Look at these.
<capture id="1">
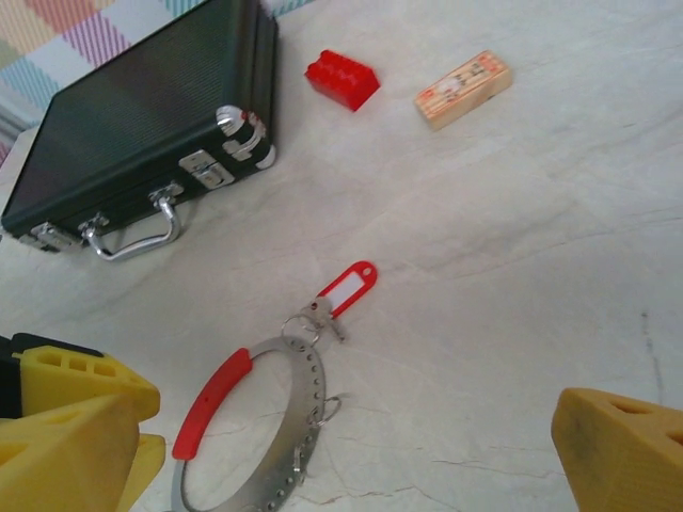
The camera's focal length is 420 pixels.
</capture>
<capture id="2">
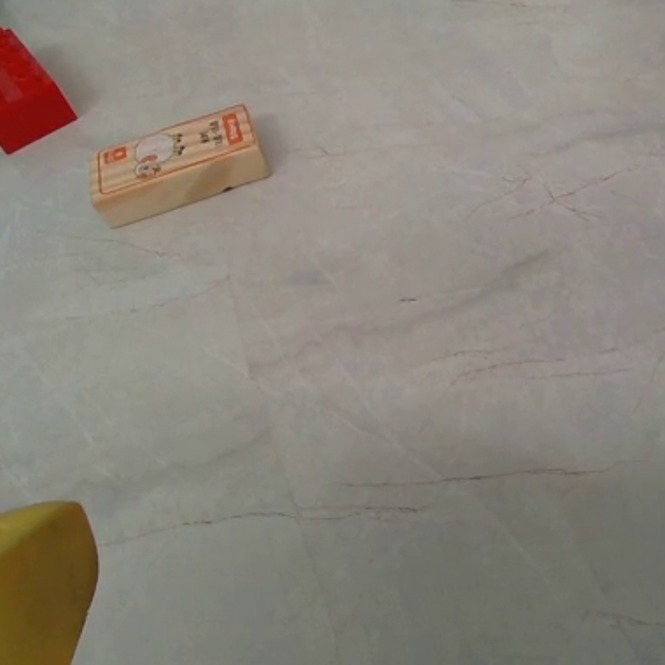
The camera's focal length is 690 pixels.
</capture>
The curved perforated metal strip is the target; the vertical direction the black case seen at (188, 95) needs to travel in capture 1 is down.
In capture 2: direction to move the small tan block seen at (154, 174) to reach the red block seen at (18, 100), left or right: left
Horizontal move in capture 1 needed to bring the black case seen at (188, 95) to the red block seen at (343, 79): right.
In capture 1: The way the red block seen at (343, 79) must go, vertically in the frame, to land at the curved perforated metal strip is down.
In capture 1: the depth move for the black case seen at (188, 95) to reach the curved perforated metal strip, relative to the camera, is closer
